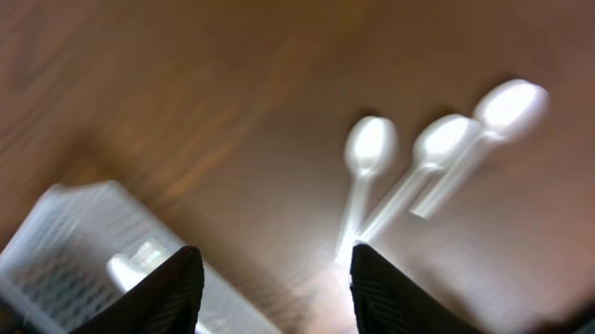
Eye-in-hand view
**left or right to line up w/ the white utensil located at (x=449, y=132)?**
right

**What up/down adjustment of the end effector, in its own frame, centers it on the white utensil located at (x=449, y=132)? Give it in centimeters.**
down: 5.0 cm

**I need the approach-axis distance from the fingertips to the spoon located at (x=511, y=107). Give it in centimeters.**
24.6 cm

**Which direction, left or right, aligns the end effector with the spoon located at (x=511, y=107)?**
right

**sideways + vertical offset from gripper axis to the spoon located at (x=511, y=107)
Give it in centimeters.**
right: 24.2 cm, down: 2.4 cm

